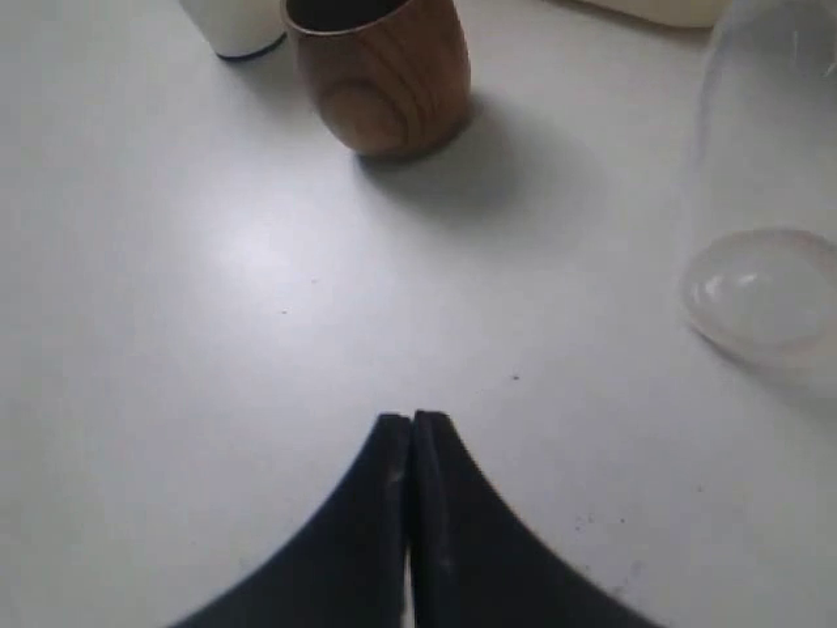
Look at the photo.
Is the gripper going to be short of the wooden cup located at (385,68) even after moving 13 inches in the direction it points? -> no
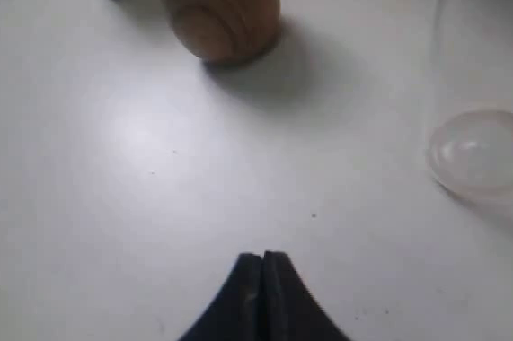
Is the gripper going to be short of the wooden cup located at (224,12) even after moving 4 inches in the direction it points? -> yes
